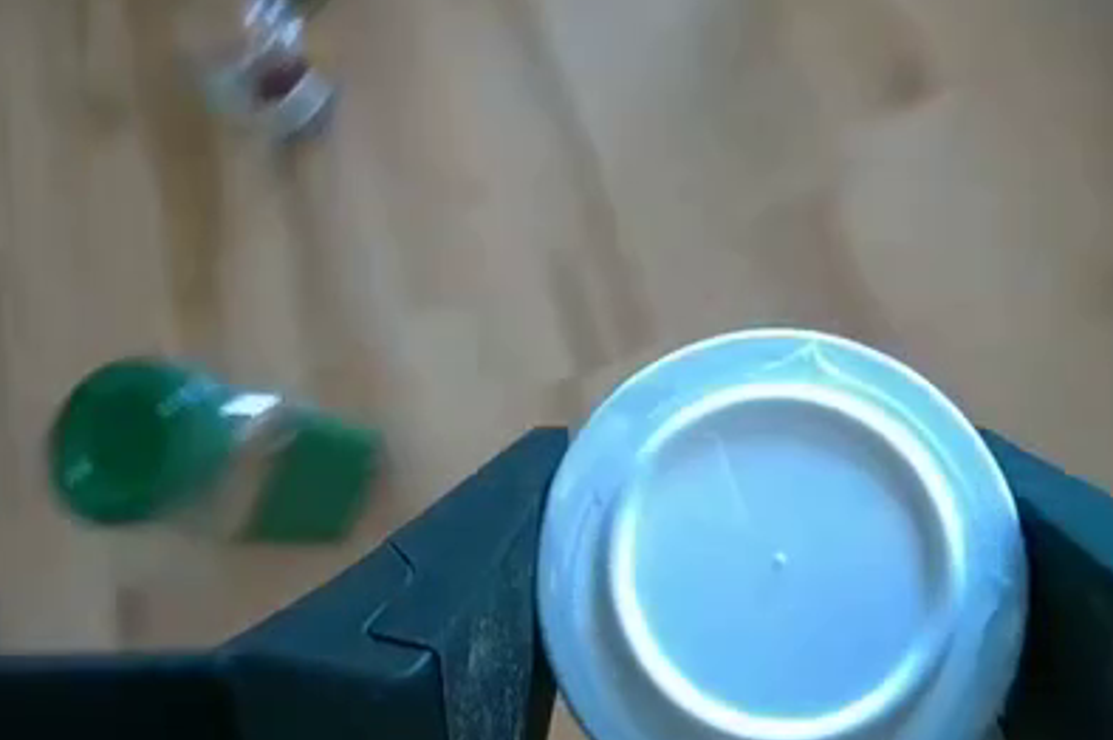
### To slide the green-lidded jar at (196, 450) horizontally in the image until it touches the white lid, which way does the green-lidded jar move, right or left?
Right

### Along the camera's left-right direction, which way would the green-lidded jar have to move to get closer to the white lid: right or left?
Right

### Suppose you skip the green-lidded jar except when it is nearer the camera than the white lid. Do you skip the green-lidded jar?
Yes

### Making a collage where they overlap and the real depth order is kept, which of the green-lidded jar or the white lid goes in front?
The white lid

